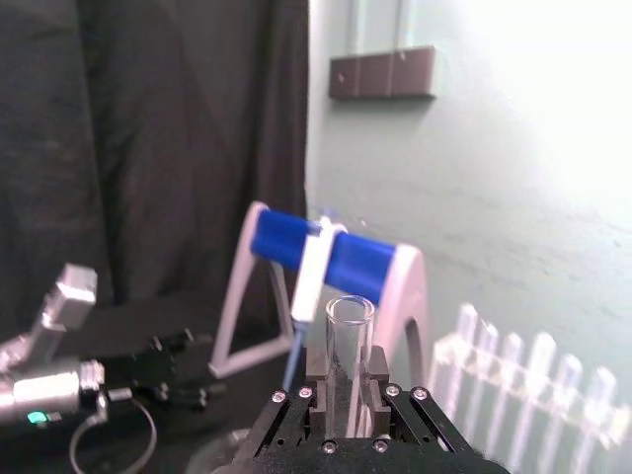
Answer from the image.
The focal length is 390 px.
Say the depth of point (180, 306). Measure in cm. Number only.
83.4
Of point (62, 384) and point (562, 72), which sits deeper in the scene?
point (562, 72)
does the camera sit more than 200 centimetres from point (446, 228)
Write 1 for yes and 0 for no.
0
